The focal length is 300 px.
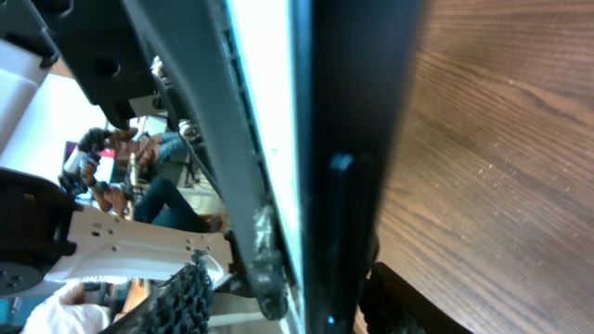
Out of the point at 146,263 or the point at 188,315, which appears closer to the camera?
the point at 188,315

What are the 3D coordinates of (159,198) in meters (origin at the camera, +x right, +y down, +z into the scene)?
(-0.915, 0.219, 2.032)

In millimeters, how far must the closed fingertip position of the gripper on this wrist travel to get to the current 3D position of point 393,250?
331

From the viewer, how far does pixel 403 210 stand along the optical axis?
387 mm

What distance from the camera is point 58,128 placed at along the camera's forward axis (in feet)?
9.758

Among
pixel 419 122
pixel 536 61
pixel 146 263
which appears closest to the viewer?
pixel 536 61

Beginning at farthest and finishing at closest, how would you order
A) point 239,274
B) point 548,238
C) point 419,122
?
point 239,274, point 419,122, point 548,238

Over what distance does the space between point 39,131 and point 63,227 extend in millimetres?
3473

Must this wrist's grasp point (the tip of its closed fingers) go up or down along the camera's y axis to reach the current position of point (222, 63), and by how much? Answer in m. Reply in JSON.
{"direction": "up", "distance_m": 0.054}

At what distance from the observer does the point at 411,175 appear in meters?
0.385

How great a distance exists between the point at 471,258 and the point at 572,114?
0.528 feet

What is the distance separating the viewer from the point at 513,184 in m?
0.290

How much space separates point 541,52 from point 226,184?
36.1cm

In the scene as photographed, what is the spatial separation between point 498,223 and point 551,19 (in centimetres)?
20.3

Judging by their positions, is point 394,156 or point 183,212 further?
point 183,212

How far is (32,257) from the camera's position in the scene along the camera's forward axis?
10.34 inches

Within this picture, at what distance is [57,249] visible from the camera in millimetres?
276

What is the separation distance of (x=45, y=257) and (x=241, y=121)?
1.038 feet

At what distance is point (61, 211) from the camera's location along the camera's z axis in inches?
11.78

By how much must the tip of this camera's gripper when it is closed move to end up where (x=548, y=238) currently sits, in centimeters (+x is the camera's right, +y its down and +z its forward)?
(22.4, 3.0, 16.7)

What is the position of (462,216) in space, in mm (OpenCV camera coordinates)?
(183, 55, 325)

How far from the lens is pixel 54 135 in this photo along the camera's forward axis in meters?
2.941

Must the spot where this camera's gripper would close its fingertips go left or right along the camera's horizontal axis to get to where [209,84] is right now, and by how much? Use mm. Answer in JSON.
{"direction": "left", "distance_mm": 16}

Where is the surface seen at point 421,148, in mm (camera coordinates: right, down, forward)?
(161, -21, 379)

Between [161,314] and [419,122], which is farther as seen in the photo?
[419,122]

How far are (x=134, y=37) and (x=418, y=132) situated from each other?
36.5 centimetres

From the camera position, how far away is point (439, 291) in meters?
0.332
